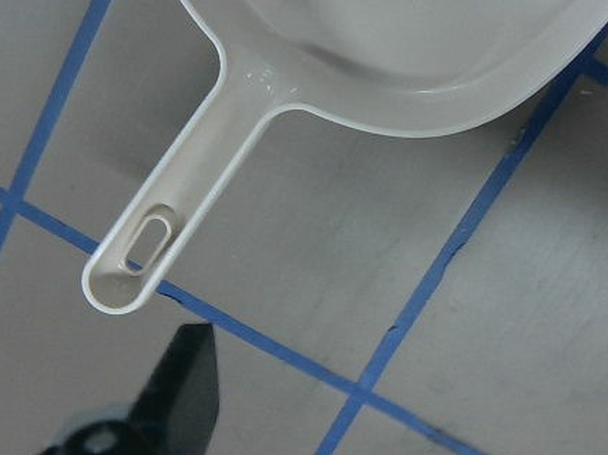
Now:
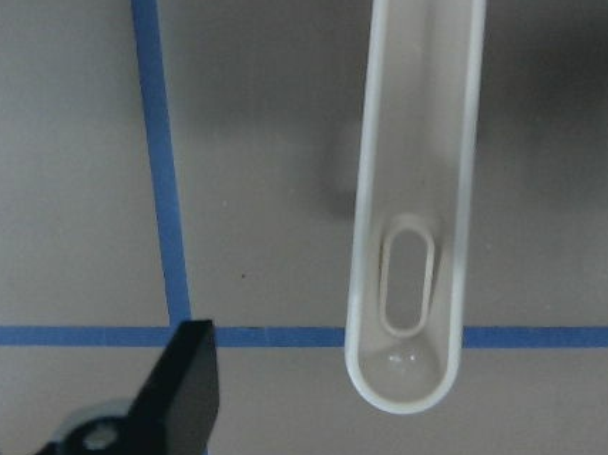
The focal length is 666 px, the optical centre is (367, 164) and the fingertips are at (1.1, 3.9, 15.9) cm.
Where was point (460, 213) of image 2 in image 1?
[188, 225]
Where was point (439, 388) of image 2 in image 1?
[125, 307]
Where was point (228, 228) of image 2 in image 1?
[81, 154]
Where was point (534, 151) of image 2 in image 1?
[288, 218]
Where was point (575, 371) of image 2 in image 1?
[249, 360]
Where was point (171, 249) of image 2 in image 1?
[36, 145]
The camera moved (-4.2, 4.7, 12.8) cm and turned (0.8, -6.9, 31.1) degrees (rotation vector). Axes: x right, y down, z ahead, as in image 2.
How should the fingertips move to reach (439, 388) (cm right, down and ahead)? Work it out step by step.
In image 1: (125, 307)
Lens distortion: small
With the camera's turn undone = (125, 307) rotated by (-0.8, 6.9, -31.1) degrees = (315, 394)
Disparity in x = 315 - 439 = -124 px
Pixels from centre = 315 - 367 = -52 px
Depth = (focal length * move right - pixels from centre * move ahead) / disparity = (666 * (-4.2) - (-52) * 12.8) / (-124) = (-2797.2 - (-665.6)) / (-124) = -2131.6 / (-124) = 17.2 cm
Right of the camera = (x - centre x) * depth / focal length = (439 - 367) * 17.2 / 666 = 1.9 cm
Down from the camera = (y - centre y) * depth / focal length = (388 - 164) * 17.2 / 666 = 5.8 cm
Offset = (right, down, depth) - fingertips = (1.9, 5.8, 17.2) - (1.1, 3.9, 15.9) = (0.8, 1.9, 1.3) cm
Would closing now pinch that exact spot? no
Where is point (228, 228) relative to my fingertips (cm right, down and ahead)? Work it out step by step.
In image 1: (81, 154)
Lens distortion: small
With the camera's turn undone = (81, 154) rotated by (-0.8, 6.9, -31.1) degrees = (204, 286)
Disparity in y = 286 - 228 = 58 px
Pixels from centre = 286 - 164 = 122 px
Depth = (focal length * move down - pixels from centre * move ahead) / disparity = (666 * 4.7 - 122 * 12.8) / 58 = (3130.2 - 1561.6) / 58 = 1568.6 / 58 = 27.0 cm
Right of the camera = (x - centre x) * depth / focal length = (228 - 367) * 27.0 / 666 = -5.6 cm
Down from the camera = (y - centre y) * depth / focal length = (228 - 164) * 27.0 / 666 = 2.6 cm
Offset = (right, down, depth) - fingertips = (-5.6, 2.6, 27.0) - (1.1, 3.9, 15.9) = (-6.7, -1.3, 11.1) cm
Would closing now pinch that exact spot? no
